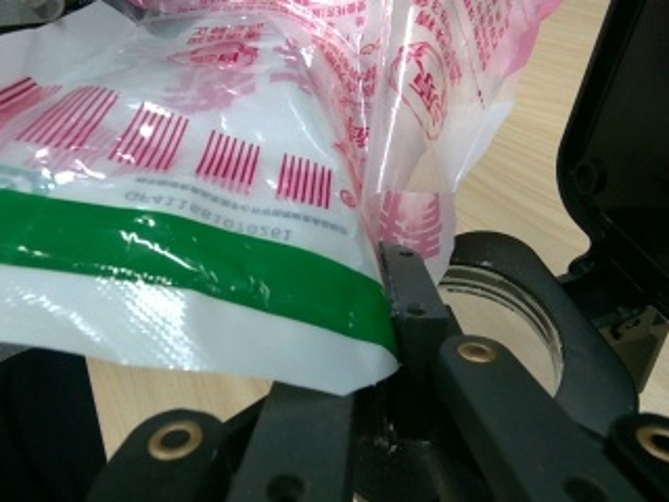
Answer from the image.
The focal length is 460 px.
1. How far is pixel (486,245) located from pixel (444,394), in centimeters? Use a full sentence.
Measured point to point, pixel (486,245) and pixel (444,394) are 7.3cm apart.
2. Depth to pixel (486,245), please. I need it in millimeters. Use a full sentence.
In camera coordinates, pixel (486,245) has a depth of 132mm.
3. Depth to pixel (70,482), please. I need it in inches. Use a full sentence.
Pixel (70,482) appears at a camera distance of 12.9in.
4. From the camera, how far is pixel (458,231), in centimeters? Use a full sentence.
Looking through the camera, pixel (458,231) is about 26.5cm away.
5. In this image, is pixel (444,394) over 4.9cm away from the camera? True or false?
true
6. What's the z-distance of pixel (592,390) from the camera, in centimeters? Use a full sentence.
The distance between the lens and pixel (592,390) is 10.0cm.
